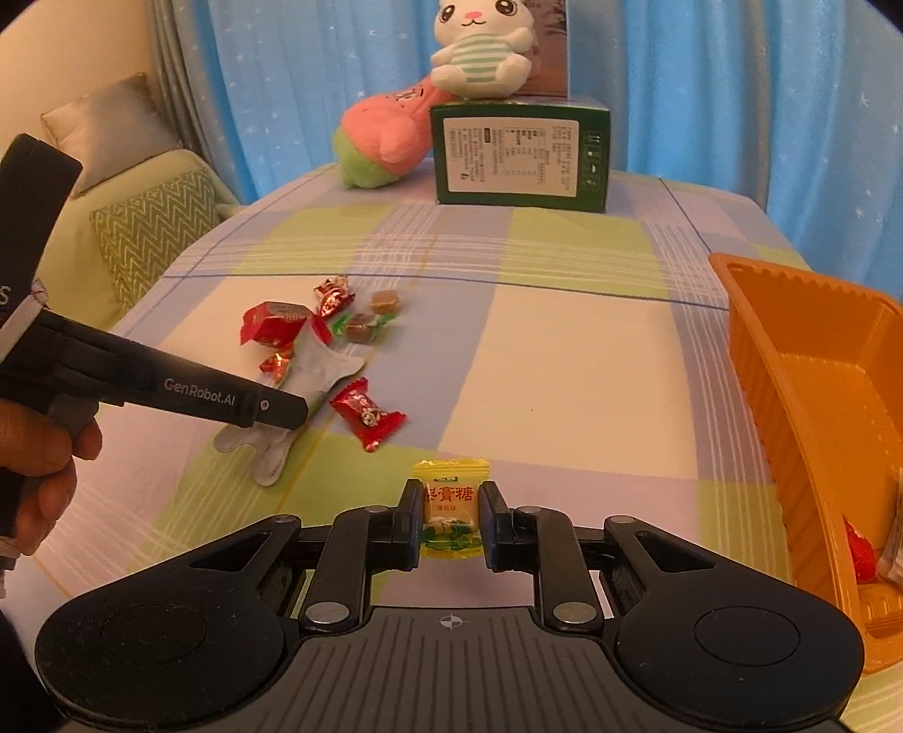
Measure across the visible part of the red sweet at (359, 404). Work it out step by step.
Actual span ≈ 3.8 cm
Edges: (344, 387), (388, 436)
Span in the image = √((388 - 344)² + (436 - 387)²) = 66 px
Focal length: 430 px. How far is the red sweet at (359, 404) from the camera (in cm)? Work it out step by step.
Distance from the camera = focal length · actual span / span in the image = 430 · 3.8 / 66 = 24.8 cm
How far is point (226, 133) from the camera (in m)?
1.097
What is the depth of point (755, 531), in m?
0.172
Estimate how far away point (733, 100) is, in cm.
46.0
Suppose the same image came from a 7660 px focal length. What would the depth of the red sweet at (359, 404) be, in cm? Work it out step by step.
Distance from the camera = focal length · actual span / span in the image = 7660 · 3.8 / 66 = 441.0 cm
